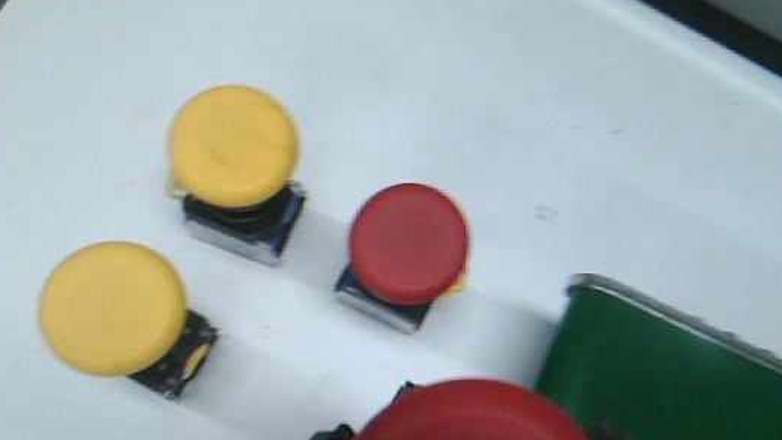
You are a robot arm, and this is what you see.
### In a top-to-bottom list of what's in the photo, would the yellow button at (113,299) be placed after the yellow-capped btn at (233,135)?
Yes

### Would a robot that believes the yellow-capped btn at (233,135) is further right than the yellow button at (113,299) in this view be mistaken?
No

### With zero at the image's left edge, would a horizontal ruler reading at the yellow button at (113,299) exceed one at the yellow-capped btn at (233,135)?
No

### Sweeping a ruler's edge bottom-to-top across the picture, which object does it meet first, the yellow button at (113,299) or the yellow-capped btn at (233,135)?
The yellow button

